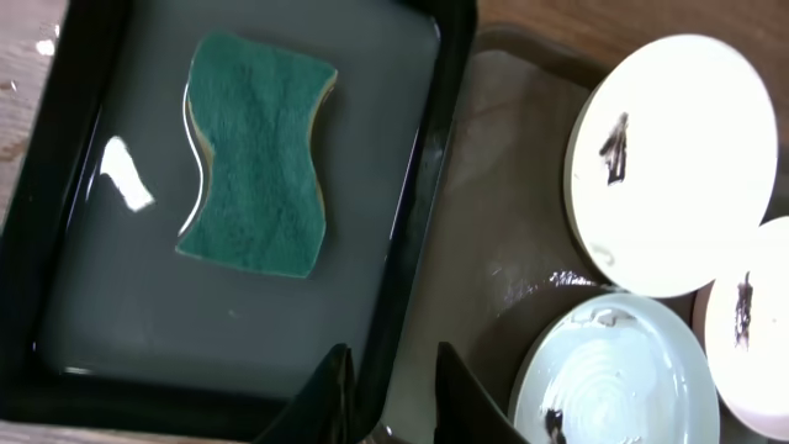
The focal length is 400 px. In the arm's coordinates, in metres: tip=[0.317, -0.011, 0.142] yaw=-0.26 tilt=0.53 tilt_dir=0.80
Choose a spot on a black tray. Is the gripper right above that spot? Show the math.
Black tray: pixel (51, 394)
Where the gripper would land: (323, 276)
Offset right in the image ≈ -0.132 m
Offset up in the image ≈ -0.053 m
Image right, in the arm's axes = (cos(yaw), sin(yaw)) = (cos(-0.26), sin(-0.26)) = (0.966, -0.257)
Image up, in the arm's axes = (-sin(yaw), cos(yaw)) = (0.257, 0.966)
Move = offset right × image right + offset up × image up = -0.132 × (0.966, -0.257) + (-0.053) × (0.257, 0.966) = (-0.141, -0.017) m
Goal = tip + move = (0.317, -0.011) + (-0.141, -0.017) = (0.176, -0.028) m
Distance to move = √((-0.141)² + (-0.017)²) = 0.142 m
Lined up (within 0.02 m)? 0.142 ≥ 0.02, so no
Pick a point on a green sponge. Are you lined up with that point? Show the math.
Green sponge: pixel (261, 85)
Where the gripper would land: (323, 276)
Offset right in the image ≈ -0.035 m
Offset up in the image ≈ 0.102 m
Image right, in the arm's axes = (cos(yaw), sin(yaw)) = (cos(-0.26), sin(-0.26)) = (0.966, -0.257)
Image up, in the arm's axes = (-sin(yaw), cos(yaw)) = (0.257, 0.966)
Move = offset right × image right + offset up × image up = -0.035 × (0.966, -0.257) + 0.102 × (0.257, 0.966) = (-0.008, 0.108) m
Goal = tip + move = (0.317, -0.011) + (-0.008, 0.108) = (0.309, 0.097) m
Distance to move = √((-0.008)² + 0.108²) = 0.108 m
Lined up (within 0.02 m)? 0.108 ≥ 0.02, so no
